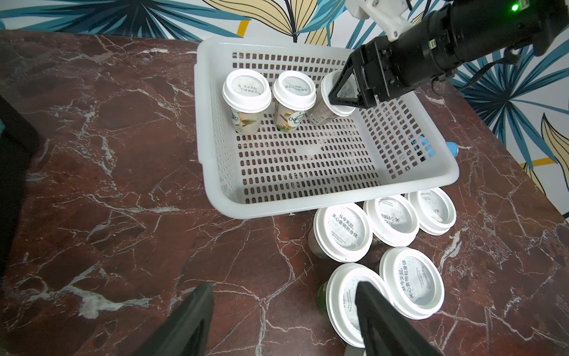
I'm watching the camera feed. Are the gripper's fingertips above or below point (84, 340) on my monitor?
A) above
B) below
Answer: A
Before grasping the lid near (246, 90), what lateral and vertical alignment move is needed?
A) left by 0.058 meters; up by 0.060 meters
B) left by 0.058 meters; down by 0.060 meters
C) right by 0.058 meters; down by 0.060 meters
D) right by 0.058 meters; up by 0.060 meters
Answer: A
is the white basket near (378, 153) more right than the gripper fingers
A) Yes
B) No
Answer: A
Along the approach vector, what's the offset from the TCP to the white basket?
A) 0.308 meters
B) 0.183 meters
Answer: A
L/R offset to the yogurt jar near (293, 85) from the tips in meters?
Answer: Right by 0.016 meters.
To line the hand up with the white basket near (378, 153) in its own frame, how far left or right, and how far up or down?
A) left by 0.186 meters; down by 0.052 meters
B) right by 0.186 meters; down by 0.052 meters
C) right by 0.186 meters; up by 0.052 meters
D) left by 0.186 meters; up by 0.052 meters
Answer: B
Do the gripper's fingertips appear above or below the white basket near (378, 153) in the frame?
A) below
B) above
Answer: A
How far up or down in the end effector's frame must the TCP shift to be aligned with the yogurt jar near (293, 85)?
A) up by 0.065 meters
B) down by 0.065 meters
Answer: A
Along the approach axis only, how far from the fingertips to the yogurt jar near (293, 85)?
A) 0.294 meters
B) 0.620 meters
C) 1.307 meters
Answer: A
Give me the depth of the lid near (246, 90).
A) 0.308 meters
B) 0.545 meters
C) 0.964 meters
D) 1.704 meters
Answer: A
